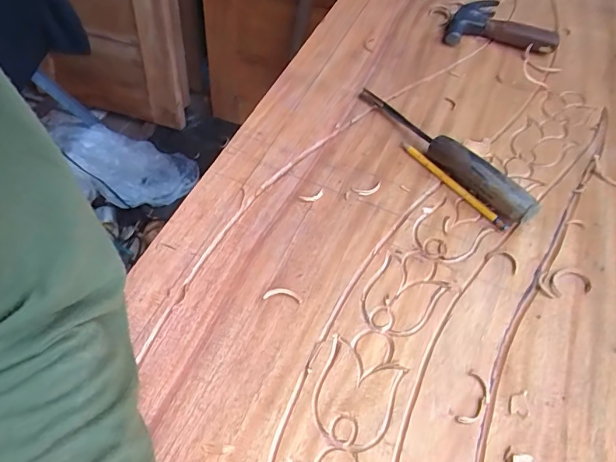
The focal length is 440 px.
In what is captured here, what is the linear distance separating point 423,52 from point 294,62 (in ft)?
0.581

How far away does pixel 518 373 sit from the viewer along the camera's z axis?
1.197 feet

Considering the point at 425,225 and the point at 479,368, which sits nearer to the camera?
the point at 479,368

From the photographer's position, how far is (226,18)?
1481mm

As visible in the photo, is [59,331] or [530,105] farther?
[530,105]

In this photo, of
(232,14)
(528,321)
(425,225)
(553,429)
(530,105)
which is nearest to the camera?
(553,429)

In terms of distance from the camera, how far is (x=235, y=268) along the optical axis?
41.2 cm

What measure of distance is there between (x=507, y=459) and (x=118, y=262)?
0.318 meters

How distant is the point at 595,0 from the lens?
694 mm

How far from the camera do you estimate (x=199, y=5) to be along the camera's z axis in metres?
1.501

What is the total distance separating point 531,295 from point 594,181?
0.177 m

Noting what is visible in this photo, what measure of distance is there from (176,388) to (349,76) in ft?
1.391

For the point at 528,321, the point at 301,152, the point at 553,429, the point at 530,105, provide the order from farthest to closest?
1. the point at 530,105
2. the point at 301,152
3. the point at 528,321
4. the point at 553,429

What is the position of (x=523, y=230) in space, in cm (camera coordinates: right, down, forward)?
(21.8, -0.1, 44.4)

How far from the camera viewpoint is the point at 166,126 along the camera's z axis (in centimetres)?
177.3

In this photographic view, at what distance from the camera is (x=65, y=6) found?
3.485 feet

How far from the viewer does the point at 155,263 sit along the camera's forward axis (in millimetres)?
412

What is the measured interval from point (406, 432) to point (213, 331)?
0.572 feet

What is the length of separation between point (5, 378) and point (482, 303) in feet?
1.196

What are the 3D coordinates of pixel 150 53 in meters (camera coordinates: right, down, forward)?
(-0.549, -0.620, 1.555)

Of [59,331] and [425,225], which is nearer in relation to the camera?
[59,331]

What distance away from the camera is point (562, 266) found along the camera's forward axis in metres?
0.422

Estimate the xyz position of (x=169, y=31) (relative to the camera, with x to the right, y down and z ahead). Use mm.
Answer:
(-469, -674, 1506)
